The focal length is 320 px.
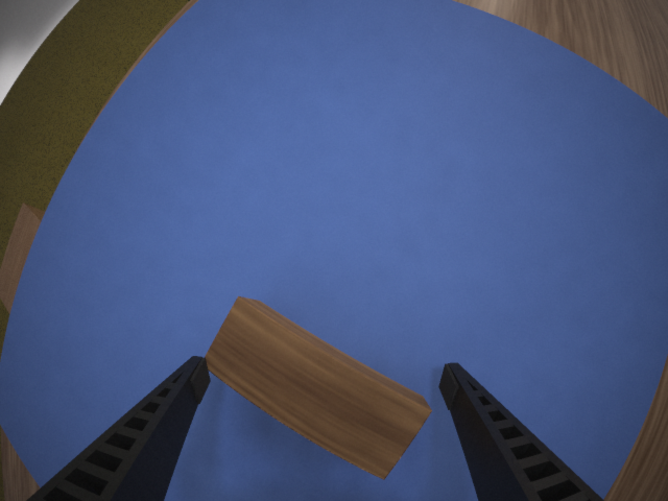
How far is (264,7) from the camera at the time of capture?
0.197 meters

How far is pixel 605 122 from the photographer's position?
0.460ft

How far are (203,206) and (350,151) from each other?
0.083 metres

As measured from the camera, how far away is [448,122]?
153 millimetres

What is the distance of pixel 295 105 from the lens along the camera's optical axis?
16.7 cm

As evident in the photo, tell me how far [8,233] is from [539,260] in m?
2.538

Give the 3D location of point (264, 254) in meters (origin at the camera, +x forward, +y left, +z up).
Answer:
(0.150, 0.033, -0.002)

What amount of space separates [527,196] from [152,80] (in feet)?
0.878

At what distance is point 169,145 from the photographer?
17.5cm

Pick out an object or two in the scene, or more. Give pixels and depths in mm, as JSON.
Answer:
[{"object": "block", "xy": [315, 387], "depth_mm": 108}]

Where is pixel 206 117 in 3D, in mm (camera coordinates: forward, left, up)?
(175, 80, 83)

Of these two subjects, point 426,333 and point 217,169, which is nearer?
point 426,333

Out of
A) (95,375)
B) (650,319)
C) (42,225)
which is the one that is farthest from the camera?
(42,225)

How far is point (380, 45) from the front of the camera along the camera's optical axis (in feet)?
0.561

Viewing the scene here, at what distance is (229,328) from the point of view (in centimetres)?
11.8

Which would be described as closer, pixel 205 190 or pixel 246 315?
pixel 246 315

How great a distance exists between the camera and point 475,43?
0.164 m

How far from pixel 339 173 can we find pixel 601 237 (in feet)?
0.480
